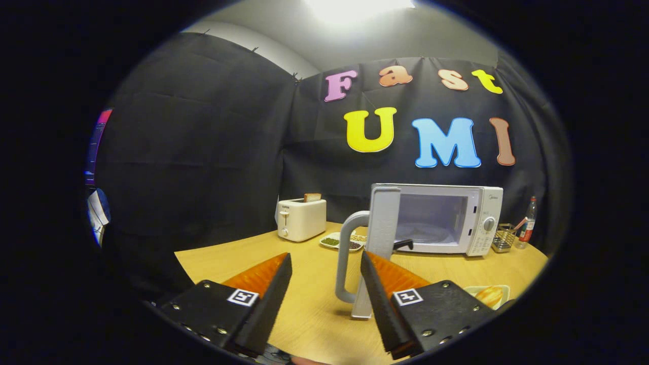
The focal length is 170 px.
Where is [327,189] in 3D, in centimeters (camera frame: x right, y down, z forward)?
(-1.0, 0.6, 96.5)

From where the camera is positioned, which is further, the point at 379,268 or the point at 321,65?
the point at 321,65

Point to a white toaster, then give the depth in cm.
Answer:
(301, 219), 56.6 cm

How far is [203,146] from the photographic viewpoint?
0.570 metres

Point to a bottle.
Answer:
[528,223]

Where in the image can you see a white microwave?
(456, 218)

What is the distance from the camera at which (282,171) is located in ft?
3.453

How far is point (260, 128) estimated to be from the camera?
0.865 metres

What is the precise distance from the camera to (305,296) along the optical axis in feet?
0.862

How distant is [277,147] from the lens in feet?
3.290

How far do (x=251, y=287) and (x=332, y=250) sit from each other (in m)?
0.456

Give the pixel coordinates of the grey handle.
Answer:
(345, 258)

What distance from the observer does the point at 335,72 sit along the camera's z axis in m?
0.996

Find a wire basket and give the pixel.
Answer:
[503, 238]

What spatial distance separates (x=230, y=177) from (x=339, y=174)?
589mm

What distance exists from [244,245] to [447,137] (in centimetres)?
103.1

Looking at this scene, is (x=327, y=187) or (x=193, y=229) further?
(x=327, y=187)

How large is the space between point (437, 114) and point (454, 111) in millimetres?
115

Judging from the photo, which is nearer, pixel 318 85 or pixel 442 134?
pixel 442 134

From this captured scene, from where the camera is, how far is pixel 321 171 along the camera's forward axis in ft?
3.231

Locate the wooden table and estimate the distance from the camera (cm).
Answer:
(310,299), 25.3 cm

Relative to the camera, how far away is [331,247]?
520 millimetres

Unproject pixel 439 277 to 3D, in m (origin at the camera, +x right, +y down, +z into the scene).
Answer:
(0.266, 0.245, 0.278)
